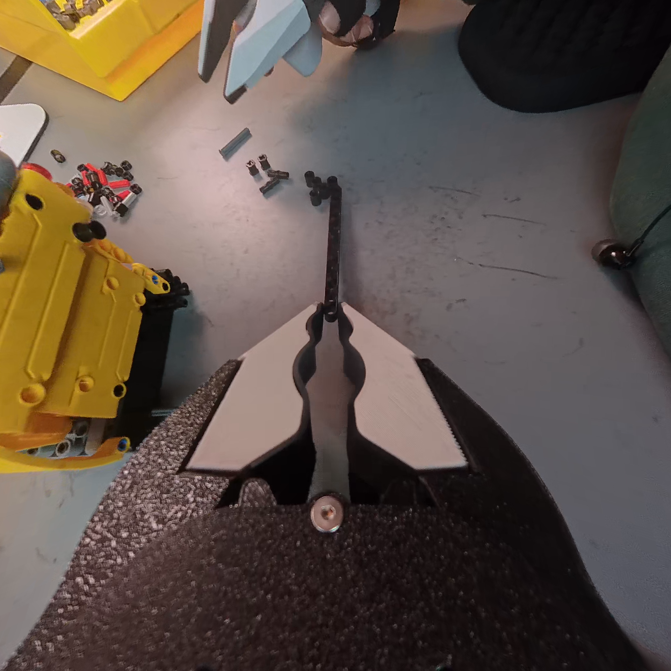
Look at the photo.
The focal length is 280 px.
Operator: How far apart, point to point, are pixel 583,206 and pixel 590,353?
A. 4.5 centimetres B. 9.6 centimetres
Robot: B
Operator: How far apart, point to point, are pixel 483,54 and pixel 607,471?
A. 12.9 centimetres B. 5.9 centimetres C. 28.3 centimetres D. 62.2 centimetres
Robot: C
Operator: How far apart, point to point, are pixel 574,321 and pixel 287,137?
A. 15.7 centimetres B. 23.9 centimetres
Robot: B
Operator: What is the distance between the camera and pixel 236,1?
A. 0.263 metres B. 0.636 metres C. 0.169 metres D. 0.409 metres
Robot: C
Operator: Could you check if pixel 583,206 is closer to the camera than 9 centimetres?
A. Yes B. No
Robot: B
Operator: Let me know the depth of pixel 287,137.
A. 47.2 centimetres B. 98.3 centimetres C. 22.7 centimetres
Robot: C
